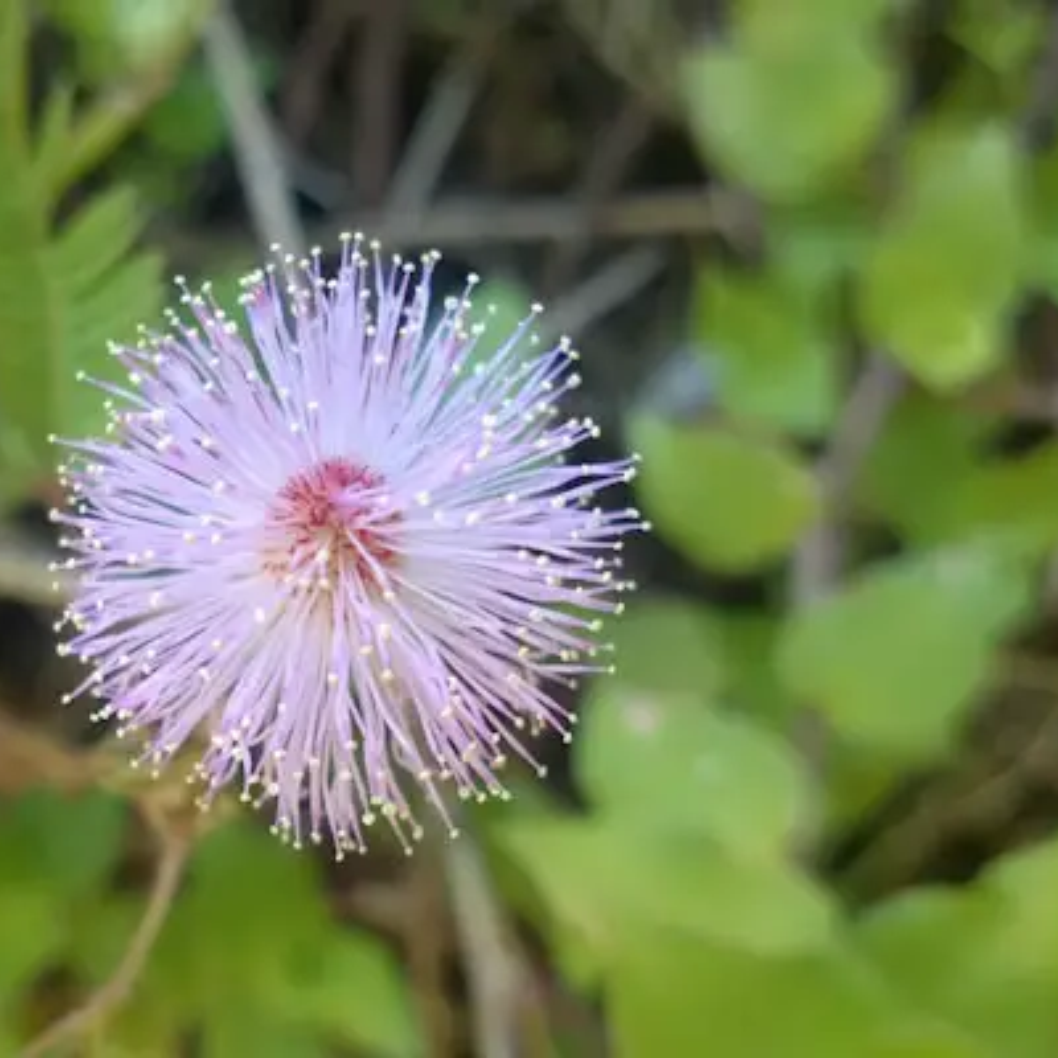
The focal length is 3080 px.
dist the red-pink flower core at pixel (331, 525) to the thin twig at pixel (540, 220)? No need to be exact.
43 mm
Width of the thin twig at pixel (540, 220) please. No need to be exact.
2 mm
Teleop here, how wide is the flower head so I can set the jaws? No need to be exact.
19 mm
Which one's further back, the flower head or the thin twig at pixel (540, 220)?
the thin twig
